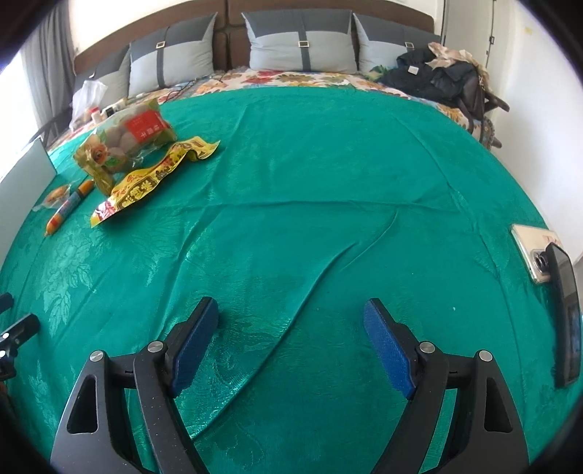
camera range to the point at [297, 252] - 14.2 cm.
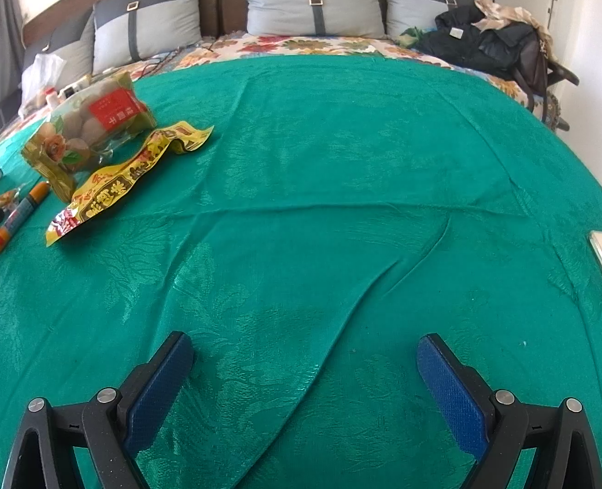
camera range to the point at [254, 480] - 7.7 cm.
